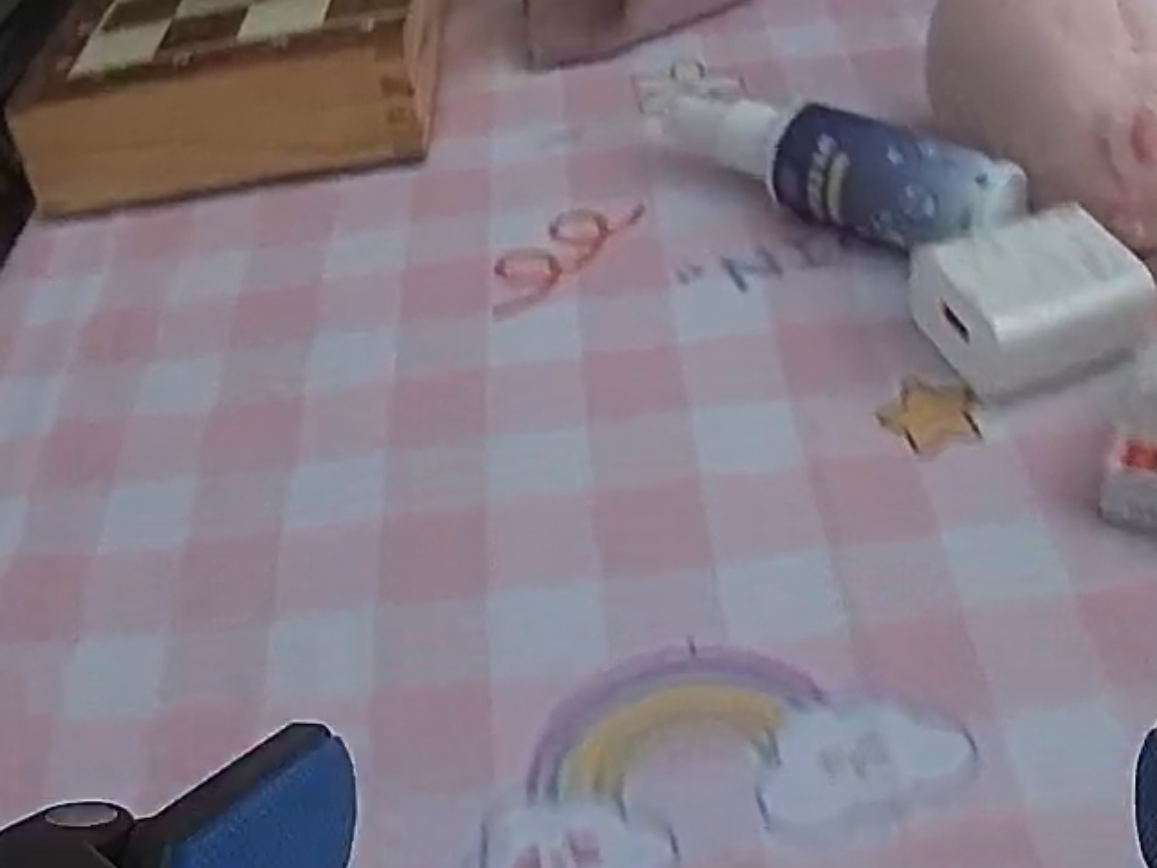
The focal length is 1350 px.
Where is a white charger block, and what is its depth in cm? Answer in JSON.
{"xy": [1029, 296], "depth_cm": 32.9}
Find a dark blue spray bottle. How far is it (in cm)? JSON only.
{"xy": [867, 170], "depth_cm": 37.2}
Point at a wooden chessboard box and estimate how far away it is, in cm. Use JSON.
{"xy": [244, 53], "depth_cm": 40.8}
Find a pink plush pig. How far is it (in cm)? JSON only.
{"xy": [1065, 89], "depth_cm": 35.9}
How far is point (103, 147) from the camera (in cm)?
41.2
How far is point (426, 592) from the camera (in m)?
0.300
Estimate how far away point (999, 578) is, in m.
0.297
